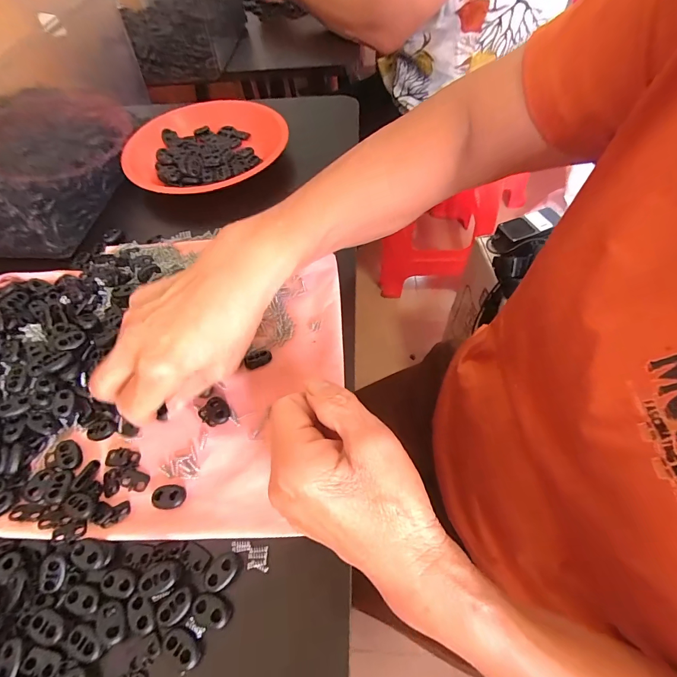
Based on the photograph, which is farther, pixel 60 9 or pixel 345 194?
pixel 60 9

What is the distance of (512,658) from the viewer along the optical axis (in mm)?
151

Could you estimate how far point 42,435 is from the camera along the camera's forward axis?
0.247 m

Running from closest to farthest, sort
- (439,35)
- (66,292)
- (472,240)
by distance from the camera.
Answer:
1. (66,292)
2. (439,35)
3. (472,240)

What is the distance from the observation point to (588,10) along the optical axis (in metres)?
0.208

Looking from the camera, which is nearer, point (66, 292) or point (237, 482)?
point (237, 482)

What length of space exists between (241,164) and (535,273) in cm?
34.4

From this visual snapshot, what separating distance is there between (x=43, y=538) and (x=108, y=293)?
0.197m

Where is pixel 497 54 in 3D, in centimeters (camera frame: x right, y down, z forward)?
(28.9, -51.5, 64.6)

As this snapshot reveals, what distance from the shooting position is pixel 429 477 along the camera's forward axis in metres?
0.399

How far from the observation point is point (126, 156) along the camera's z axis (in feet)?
1.382

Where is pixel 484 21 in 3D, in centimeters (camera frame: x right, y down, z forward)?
(24.9, -54.1, 60.9)

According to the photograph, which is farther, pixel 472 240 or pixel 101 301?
pixel 472 240

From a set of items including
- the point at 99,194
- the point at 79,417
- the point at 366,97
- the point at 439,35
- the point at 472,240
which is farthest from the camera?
the point at 472,240

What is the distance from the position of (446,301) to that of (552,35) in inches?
43.97

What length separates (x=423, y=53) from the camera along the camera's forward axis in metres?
0.704

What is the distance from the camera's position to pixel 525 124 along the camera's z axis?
26.0 centimetres

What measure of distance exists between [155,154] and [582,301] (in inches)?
19.52

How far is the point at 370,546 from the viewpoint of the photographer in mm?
163

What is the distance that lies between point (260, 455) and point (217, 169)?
333mm

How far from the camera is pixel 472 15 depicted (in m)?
0.606

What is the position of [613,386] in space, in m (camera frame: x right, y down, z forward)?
(0.155, 0.027, 0.197)

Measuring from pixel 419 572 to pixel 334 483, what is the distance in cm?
5.5
